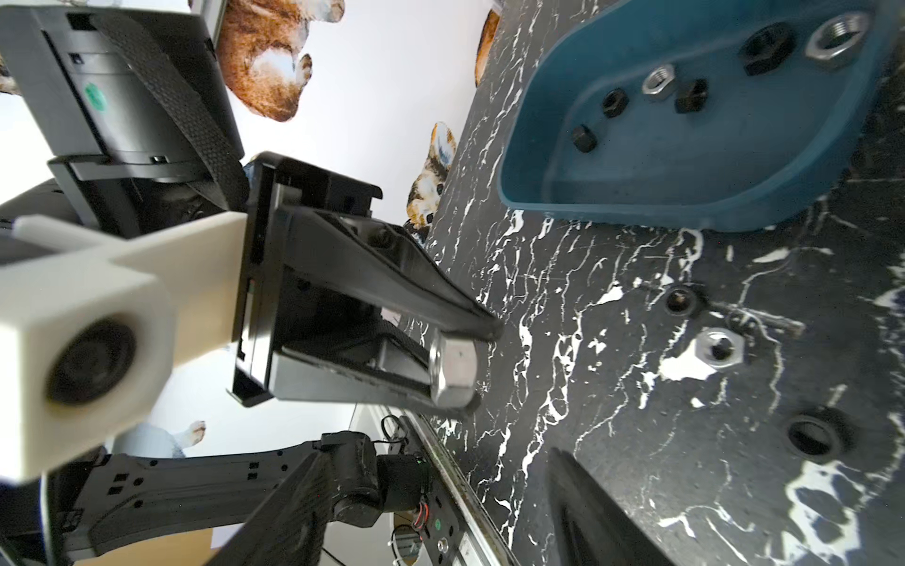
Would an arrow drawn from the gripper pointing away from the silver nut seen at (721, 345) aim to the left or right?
Left.
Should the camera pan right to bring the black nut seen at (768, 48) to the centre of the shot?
Yes.
